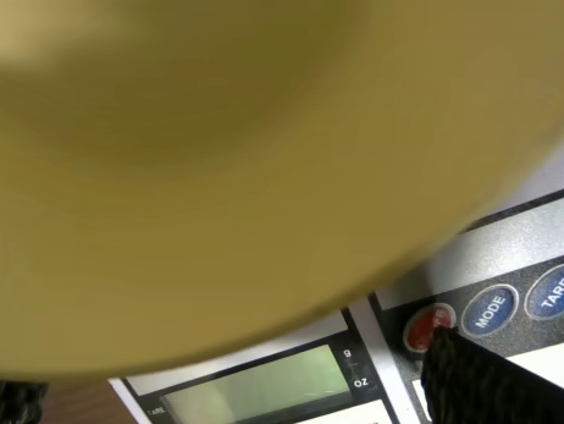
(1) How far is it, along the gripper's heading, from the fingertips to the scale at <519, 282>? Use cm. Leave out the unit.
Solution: 0.6
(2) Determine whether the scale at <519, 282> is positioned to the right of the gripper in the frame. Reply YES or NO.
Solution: YES
